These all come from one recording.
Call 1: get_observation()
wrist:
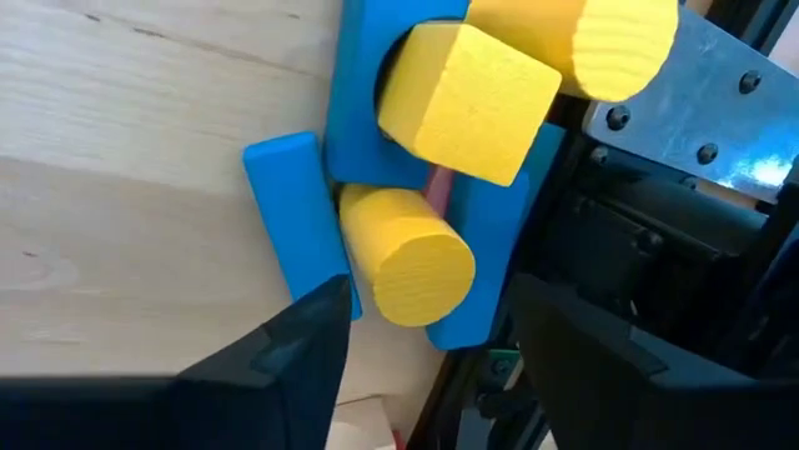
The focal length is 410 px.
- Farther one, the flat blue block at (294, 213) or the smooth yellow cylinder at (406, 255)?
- the flat blue block
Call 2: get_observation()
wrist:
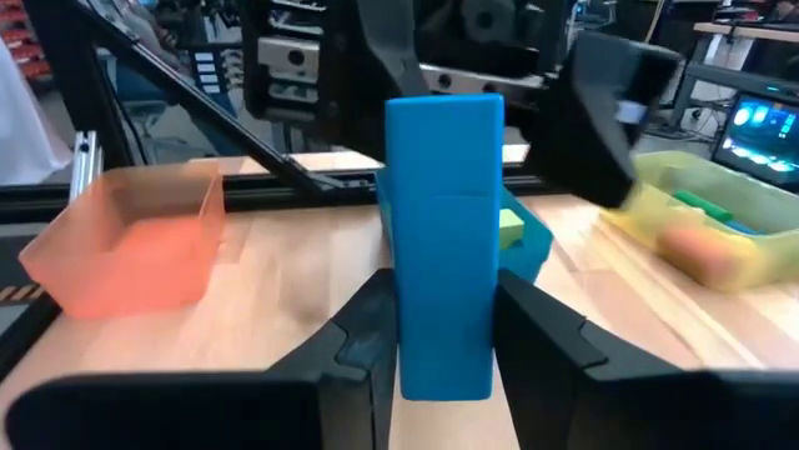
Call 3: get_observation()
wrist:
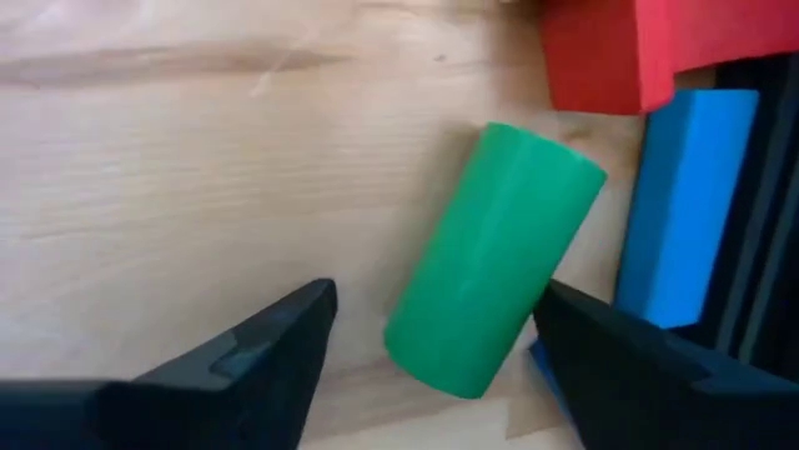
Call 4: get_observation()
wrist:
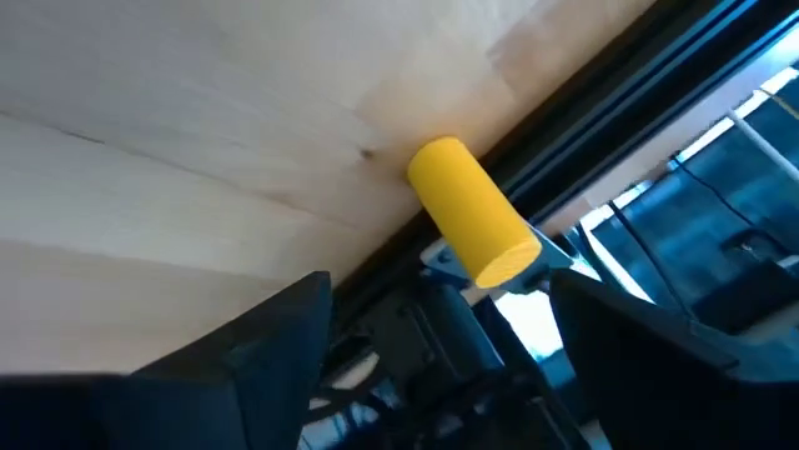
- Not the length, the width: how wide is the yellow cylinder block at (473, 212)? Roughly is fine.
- 30 mm
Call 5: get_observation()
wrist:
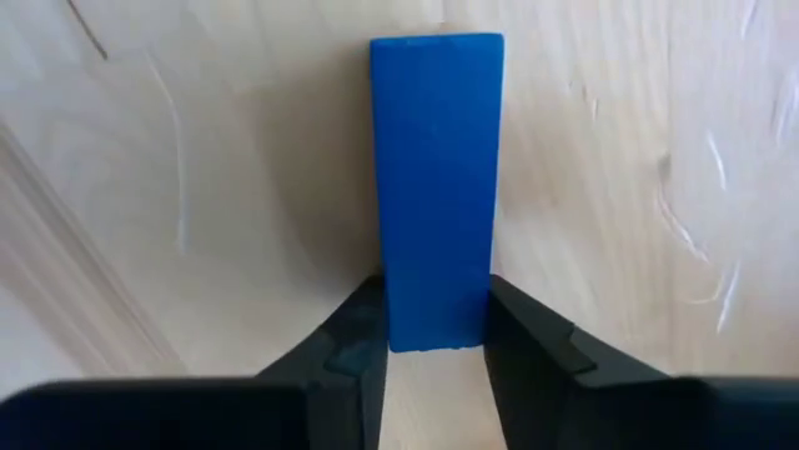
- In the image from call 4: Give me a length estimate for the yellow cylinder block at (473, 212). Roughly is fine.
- 69 mm
